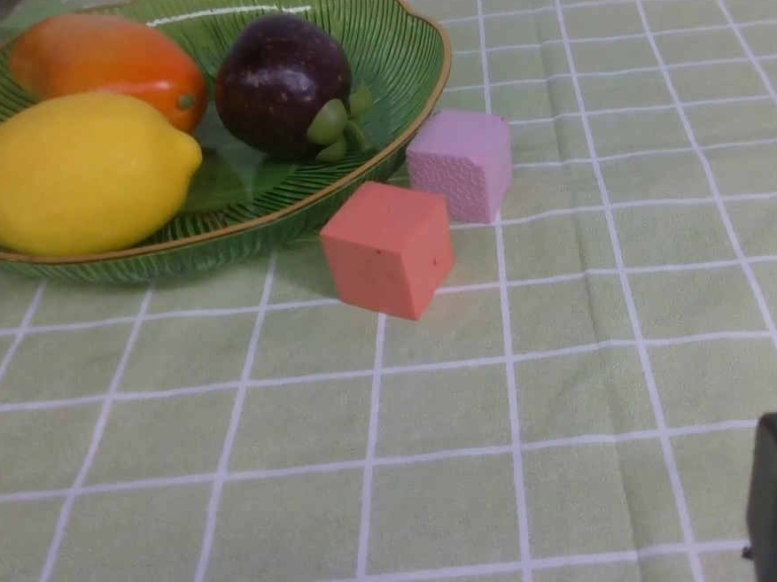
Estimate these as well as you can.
Imagine arms parked at each side of the frame. Which arm, left or right, would need to stretch less to reach the lemon?

left

A person facing the same way as the camera: which side of the salmon cube at pixel (384,235) is the lemon on for them, right or left?

left

Scanning upward from the bottom edge of the image, which of the dark purple fruit at pixel (283,82) or the salmon cube at pixel (384,235) do you hit first?

the salmon cube

